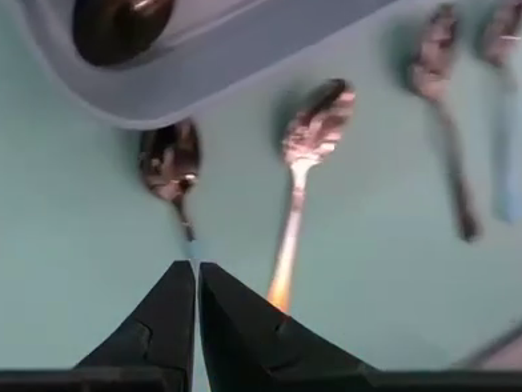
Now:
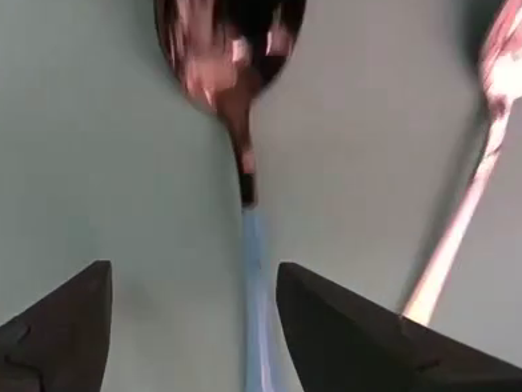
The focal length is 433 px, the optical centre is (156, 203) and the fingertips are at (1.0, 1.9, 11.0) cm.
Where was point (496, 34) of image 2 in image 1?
[288, 140]
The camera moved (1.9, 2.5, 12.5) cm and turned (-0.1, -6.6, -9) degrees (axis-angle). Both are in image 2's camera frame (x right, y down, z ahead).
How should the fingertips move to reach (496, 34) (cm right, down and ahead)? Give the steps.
Same point in image 1: (288, 140)
Lens distortion: small
With the camera's turn undone = (288, 140) rotated by (0.1, 6.6, 9) degrees = (353, 163)
Parallax in x = 353 − 496 = -143 px
Pixels from centre = 353 − 156 = 197 px
Depth = (focal length × move right − pixels from centre × move ahead) ÷ parallax = (433 × 1.9 − 197 × 12.5) ÷ (-143) = (822.7 − 2462.5) ÷ (-143) = -1639.8 ÷ (-143) = 11.5 cm
Right of the camera = (x − centre x) × depth ÷ focal length = (496 − 156) × 11.5 ÷ 433 = 9.0 cm
Down from the camera = (y − centre y) × depth ÷ focal length = (34 − 203) × 11.5 ÷ 433 = -4.5 cm
From the fingertips = (right, down, depth) − fingertips = (9.0, -4.5, 11.5) − (1.0, 1.9, 11.0) = (8.0, -6.4, 0.5) cm
Between the fingers? no
